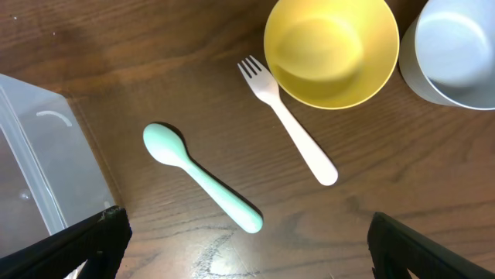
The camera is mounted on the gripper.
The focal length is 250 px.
Along the direction of approach, how far does the yellow cup at <332, 37> lie ahead of the tips? Reply in plain English. It's 21.3 cm.
Sideways move to line up with the yellow cup at <332, 37>, please. Reply in plain English. 9.1 cm to the right, more or less.
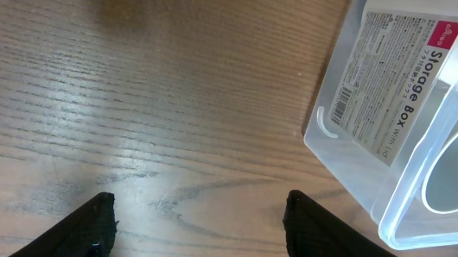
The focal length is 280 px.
Along the direction of approach, how far does the container at <386, 133> lie ahead of the tips? Reply in plain English. It's 5.2 cm.
Sideways move to line up with the container at <386, 133>, please. Reply in plain English. 9.8 cm to the right, more or less.
